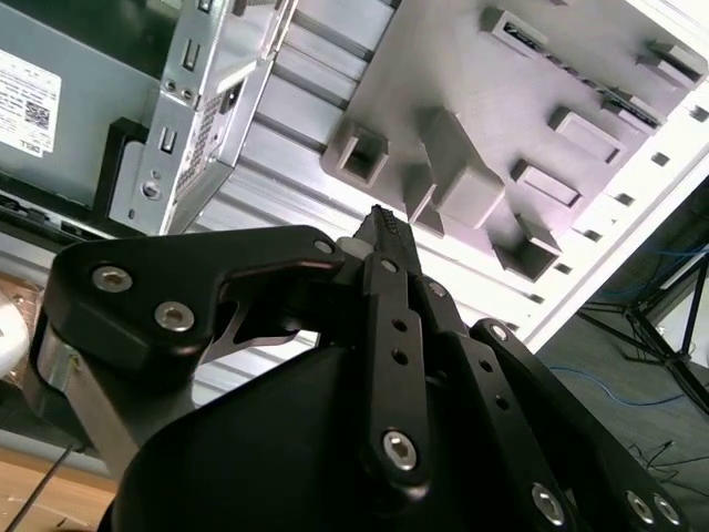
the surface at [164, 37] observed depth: 0.241 m
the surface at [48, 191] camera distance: 0.216 m
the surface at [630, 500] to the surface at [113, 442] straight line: 0.091 m
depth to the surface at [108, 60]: 0.184 m
